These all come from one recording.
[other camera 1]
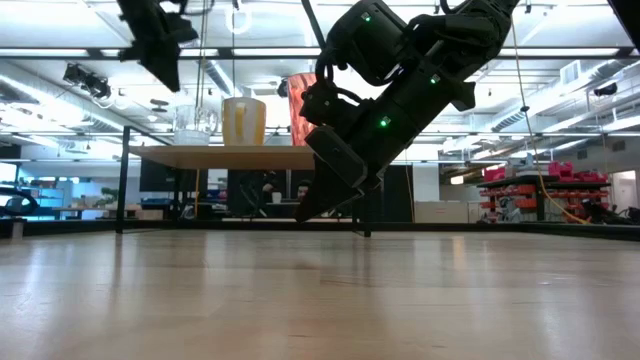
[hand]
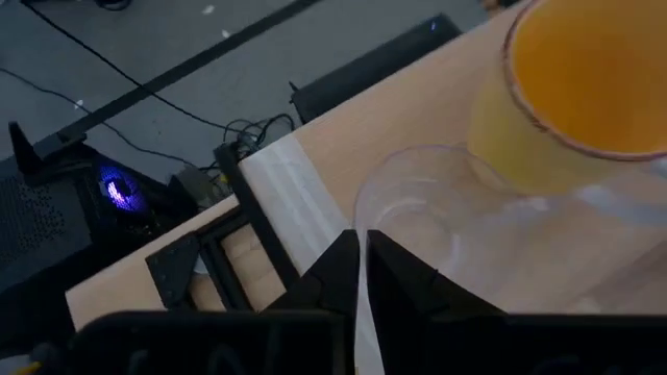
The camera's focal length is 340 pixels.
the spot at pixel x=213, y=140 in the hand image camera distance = 134.6 cm
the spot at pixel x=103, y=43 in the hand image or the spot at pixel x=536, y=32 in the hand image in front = The spot at pixel x=536, y=32 in the hand image
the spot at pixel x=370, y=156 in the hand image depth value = 23.9 cm
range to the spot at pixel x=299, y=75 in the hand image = 138.7 cm
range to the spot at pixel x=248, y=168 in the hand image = 24.5 cm
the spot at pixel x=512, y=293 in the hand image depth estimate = 20.9 cm
